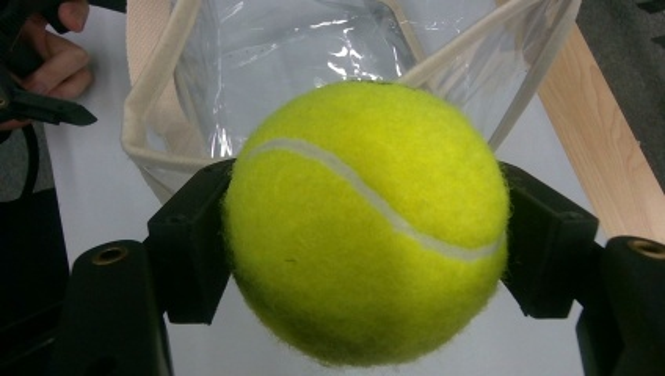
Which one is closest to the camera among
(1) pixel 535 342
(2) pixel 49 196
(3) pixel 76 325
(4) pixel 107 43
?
(3) pixel 76 325

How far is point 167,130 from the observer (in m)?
0.15

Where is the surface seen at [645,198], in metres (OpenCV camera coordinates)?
(0.332, 0.011, 0.359)

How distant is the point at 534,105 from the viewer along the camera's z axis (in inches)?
14.13

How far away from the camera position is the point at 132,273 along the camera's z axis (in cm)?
6.4

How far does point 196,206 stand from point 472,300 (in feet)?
0.20

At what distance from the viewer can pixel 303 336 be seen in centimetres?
6.8

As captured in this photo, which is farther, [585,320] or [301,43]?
[301,43]

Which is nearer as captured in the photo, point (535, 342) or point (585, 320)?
point (585, 320)

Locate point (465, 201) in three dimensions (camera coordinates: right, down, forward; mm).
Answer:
(26, 3, 67)

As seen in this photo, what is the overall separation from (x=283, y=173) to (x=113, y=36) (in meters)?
0.41

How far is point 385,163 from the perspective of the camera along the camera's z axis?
0.07 m

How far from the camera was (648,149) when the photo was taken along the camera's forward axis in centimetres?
100.7

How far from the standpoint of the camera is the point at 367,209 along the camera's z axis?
6.4 cm

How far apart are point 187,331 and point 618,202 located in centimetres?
44.6

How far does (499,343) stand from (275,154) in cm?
33.0

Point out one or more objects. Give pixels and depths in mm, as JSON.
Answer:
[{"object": "ball", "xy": [369, 223], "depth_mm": 63}]

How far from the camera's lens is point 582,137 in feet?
1.21
